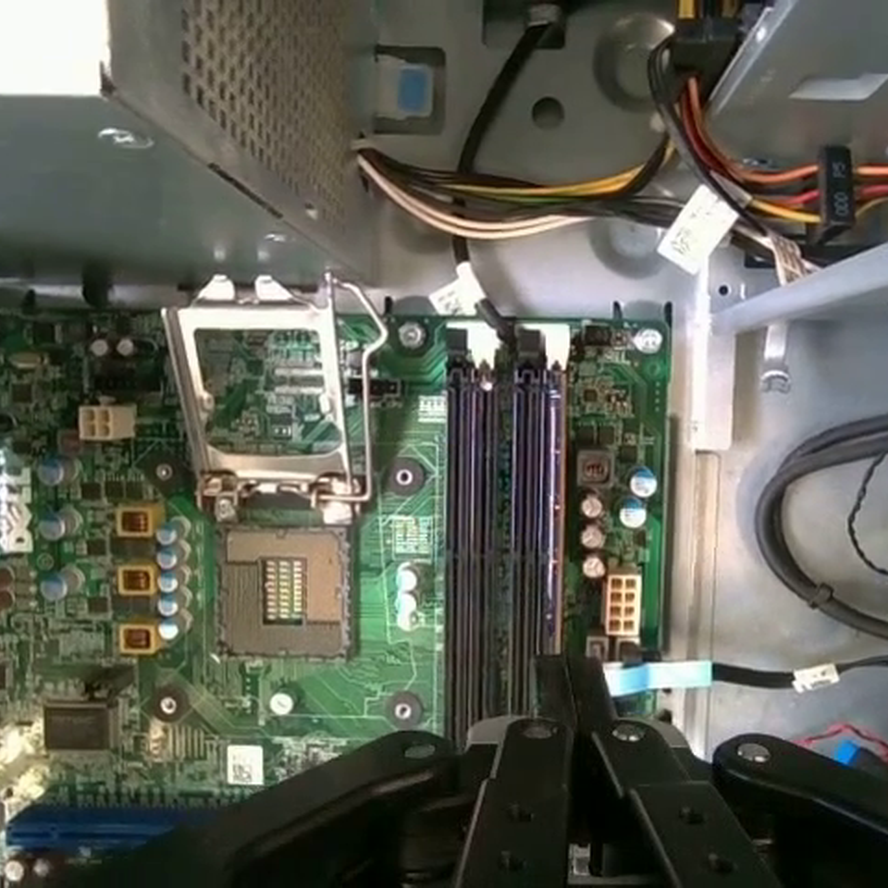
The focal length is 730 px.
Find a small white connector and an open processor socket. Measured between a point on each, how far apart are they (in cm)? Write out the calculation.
Small white connector: pixel (620, 600), depth ≈ 21.8 cm
Open processor socket: pixel (285, 576), depth ≈ 22.8 cm
Difference across the image ≈ 10.3 cm
Depth difference = 22.8 - 21.8 = 1.0 cm
Straight-line distance = √(difference across the image² + depth difference²) = √(10.3² + 1.0²) = 10.3 cm
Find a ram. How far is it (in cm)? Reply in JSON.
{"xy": [554, 518], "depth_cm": 21.2}
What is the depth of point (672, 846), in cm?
7.9
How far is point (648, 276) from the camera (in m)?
0.232
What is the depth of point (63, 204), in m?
0.129
